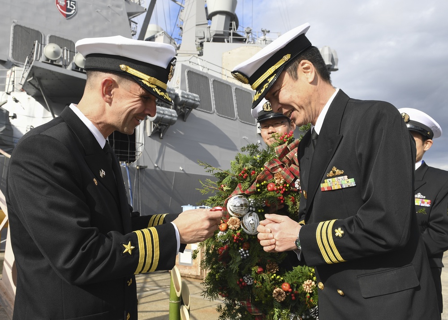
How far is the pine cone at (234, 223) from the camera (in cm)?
199.1
